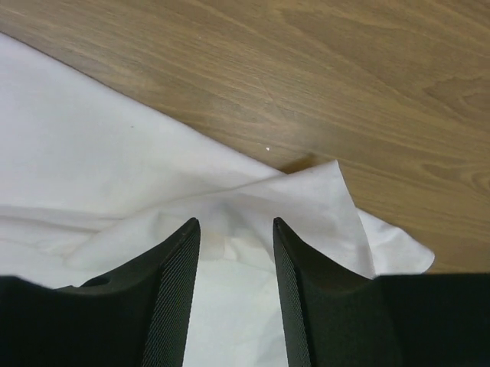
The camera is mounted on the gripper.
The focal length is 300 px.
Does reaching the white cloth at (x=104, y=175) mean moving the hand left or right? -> left
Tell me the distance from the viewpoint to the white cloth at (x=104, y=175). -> about 20.0 cm
